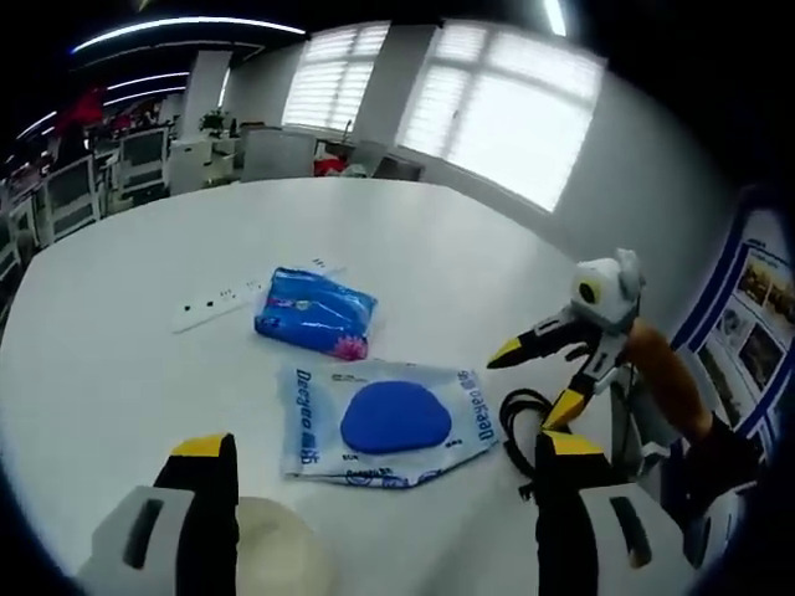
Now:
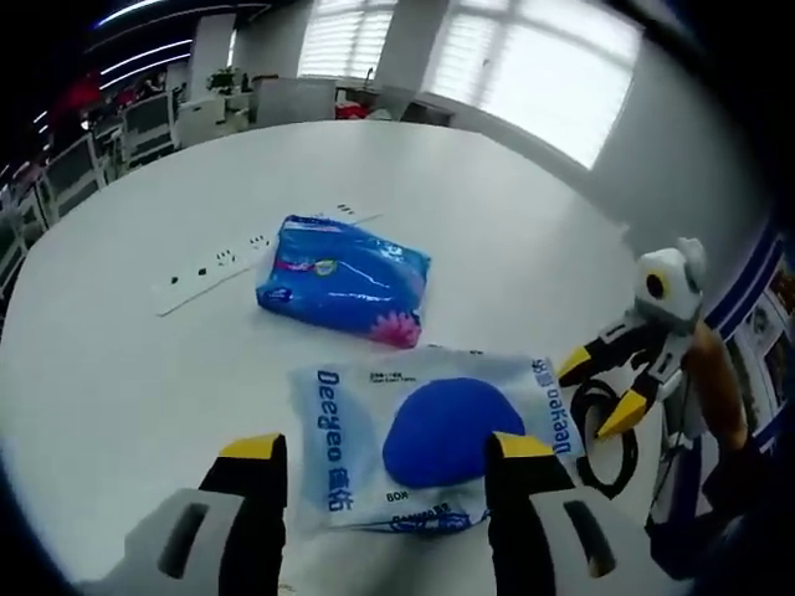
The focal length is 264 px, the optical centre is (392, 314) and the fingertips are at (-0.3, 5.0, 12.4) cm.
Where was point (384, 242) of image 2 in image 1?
[344, 287]
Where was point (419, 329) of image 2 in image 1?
[366, 347]
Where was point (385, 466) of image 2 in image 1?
[342, 436]
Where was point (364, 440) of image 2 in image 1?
[327, 417]
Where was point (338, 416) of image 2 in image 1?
[309, 400]
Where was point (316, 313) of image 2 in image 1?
[296, 336]
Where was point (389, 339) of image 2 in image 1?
[345, 354]
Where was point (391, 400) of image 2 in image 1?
[347, 392]
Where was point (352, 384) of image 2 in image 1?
[320, 380]
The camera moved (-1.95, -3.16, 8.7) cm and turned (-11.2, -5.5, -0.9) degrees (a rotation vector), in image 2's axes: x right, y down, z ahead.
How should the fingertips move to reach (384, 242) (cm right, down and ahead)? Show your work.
Match in image 1: (344, 287)
Lens distortion: small
Without the rotation = (344, 287) rotated by (11.2, 5.5, 0.9) degrees = (369, 233)
Shift in x = 369 - 384 = -15 px
Pixels from centre = 369 - 392 = -23 px
Depth = (focal length * move right - pixels from centre * move ahead) / shift = (264 * (-1.95) - (-23) * 8.7) / (-15) = (-514.8 - (-200.1)) / (-15) = -314.7 / (-15) = 21.0 cm
Right of the camera ≈ -0.6 cm
Down from the camera ≈ -5.9 cm
From the fingertips = (right, down, depth) - fingertips = (-0.6, -5.9, 21.0) - (-0.3, 5.0, 12.4) = (-0.3, -10.9, 8.6) cm
Is that point where the fingertips would close? no
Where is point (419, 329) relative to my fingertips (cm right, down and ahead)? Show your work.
Match in image 1: (366, 347)
Lens distortion: small
Without the rotation = (366, 347) rotated by (11.2, 5.5, 0.9) degrees = (391, 295)
Shift in y = 295 - 329 = -34 px
Pixels from centre = 295 - 314 = -19 px
Depth = (focal length * move down - pixels from centre * move ahead) / shift = (264 * (-3.16) - (-19) * 8.7) / (-34) = (-834.24 - (-165.3)) / (-34) = -668.94 / (-34) = 19.7 cm
Right of the camera = (x - centre x) * depth / focal length = (419 - 392) * 19.7 / 264 = 2.0 cm
Down from the camera = (y - centre y) * depth / focal length = (329 - 314) * 19.7 / 264 = 1.1 cm
From the fingertips = (right, down, depth) - fingertips = (2.0, 1.1, 19.7) - (-0.3, 5.0, 12.4) = (2.3, -3.9, 7.3) cm
Is that point where the fingertips would close? no
